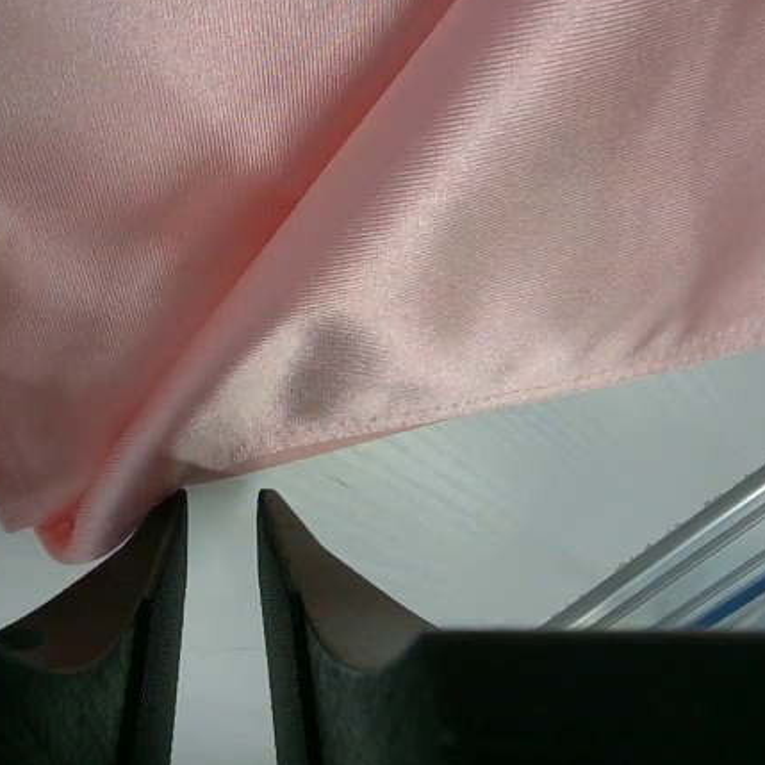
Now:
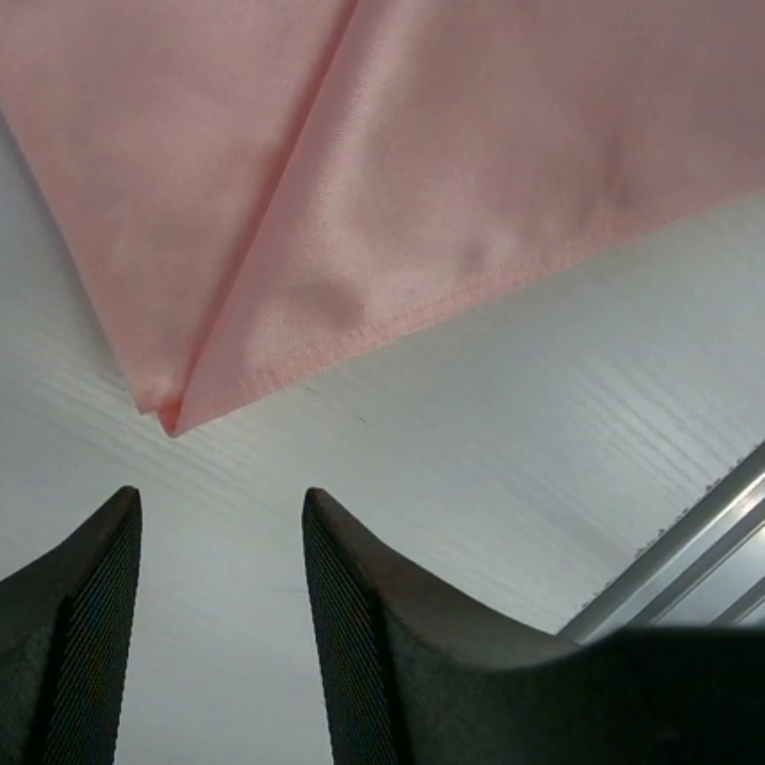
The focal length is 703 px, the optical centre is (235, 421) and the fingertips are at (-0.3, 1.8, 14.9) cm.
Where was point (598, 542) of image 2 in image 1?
[574, 565]
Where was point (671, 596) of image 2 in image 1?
[629, 605]
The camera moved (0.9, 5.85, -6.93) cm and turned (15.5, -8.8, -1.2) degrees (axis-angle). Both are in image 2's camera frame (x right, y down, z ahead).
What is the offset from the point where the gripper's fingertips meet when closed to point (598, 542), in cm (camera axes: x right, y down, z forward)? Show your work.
In image 1: (574, 565)
Lens distortion: small
Corrected for the turn = (574, 565) rotated by (-15.5, 8.8, 1.2) degrees = (761, 818)
Disparity in y = 818 − 542 = 276 px
Pixels from centre = 818 − 421 = 397 px
Depth = (focal length × move down − pixels from centre × move ahead) / disparity = (703 × 5.85 − 397 × (-6.93)) / 276 = (4112.55 − (-2751.21)) / 276 = 6863.76 / 276 = 24.9 cm
Right of the camera ≈ 13.0 cm
Down from the camera ≈ 4.4 cm
Offset = (right, down, depth) − fingertips = (13.0, 4.4, 24.9) − (-0.3, 1.8, 14.9) = (13.3, 2.6, 10.0) cm
Between the fingers? no
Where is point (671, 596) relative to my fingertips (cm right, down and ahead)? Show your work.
In image 1: (629, 605)
Lens distortion: small
Corrected for the turn = (629, 605) rotated by (-15.5, 8.8, 1.2) degrees = (845, 880)
Disparity in y = 880 − 596 = 284 px
Pixels from centre = 880 − 421 = 459 px
Depth = (focal length × move down − pixels from centre × move ahead) / disparity = (703 × 5.85 − 459 × (-6.93)) / 284 = (4112.55 − (-3180.87)) / 284 = 7293.42 / 284 = 25.7 cm
Right of the camera ≈ 16.2 cm
Down from the camera ≈ 6.5 cm
Offset = (right, down, depth) − fingertips = (16.2, 6.5, 25.7) − (-0.3, 1.8, 14.9) = (16.5, 4.7, 10.8) cm
Between the fingers? no
